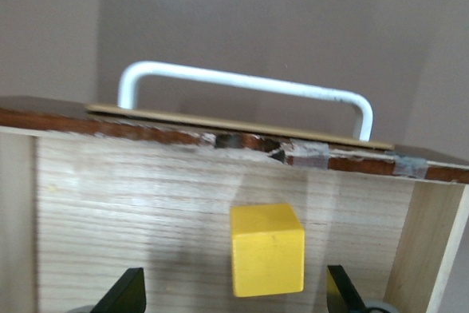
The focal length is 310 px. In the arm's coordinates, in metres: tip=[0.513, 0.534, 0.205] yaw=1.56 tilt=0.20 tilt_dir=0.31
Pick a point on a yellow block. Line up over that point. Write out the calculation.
Yellow block: at (266, 231)
Where the gripper would land: (235, 229)
Offset right in the image ≈ 0.020 m
Offset up in the image ≈ 0.001 m
Image right, in the arm's axes = (cos(yaw), sin(yaw)) = (cos(1.56), sin(1.56)) = (0.011, 1.000)
Image up, in the arm's axes = (-sin(yaw), cos(yaw)) = (-1.000, 0.011)
Move = offset right * image right + offset up * image up = 0.020 * (0.011, 1.000) + 0.001 * (-1.000, 0.011) = (-0.001, 0.020) m
New position = tip + move = (0.513, 0.534) + (-0.001, 0.020) = (0.512, 0.554) m
Length of the move = sqrt((-0.001)^2 + 0.020^2) = 0.02002 m
Lined up before the move (within 0.02 m)? 0.02002 >= 0.02, so no
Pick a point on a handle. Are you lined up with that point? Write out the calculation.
Handle: at (139, 69)
Where the gripper would land: (235, 229)
Offset right in the image ≈ -0.055 m
Offset up in the image ≈ 0.102 m
Image right, in the arm's axes = (cos(yaw), sin(yaw)) = (cos(1.56), sin(1.56)) = (0.011, 1.000)
Image up, in the arm's axes = (-sin(yaw), cos(yaw)) = (-1.000, 0.011)
Move = offset right * image right + offset up * image up = -0.055 * (0.011, 1.000) + 0.102 * (-1.000, 0.011) = (-0.103, -0.054) m
New position = tip + move = (0.513, 0.534) + (-0.103, -0.054) = (0.410, 0.480) m
Length of the move = sqrt((-0.103)^2 + (-0.054)^2) = 0.116 m
Lined up (within 0.02 m)? 0.116 >= 0.02, so no
